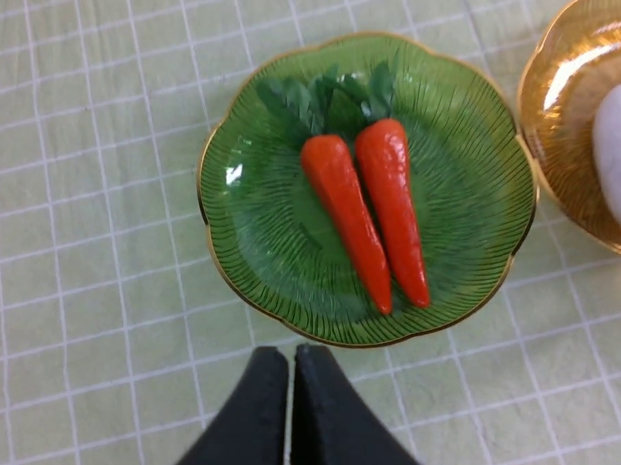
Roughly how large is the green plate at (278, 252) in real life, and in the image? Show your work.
Actual span ~ 23.8 cm
Edges: (224, 118), (510, 263)
Span in pixels = sqrt((510 - 224)**2 + (263 - 118)**2) = 321 px
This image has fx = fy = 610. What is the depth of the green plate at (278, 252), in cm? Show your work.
Depth = focal length * actual span / span in pixels = 610 * 23.8 / 321 = 45.2 cm
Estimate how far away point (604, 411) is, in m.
0.432
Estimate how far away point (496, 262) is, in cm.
44.1
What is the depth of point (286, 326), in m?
0.430
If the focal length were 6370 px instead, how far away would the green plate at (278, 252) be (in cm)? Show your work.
Depth = focal length * actual span / span in pixels = 6370 * 23.8 / 321 = 472.3 cm
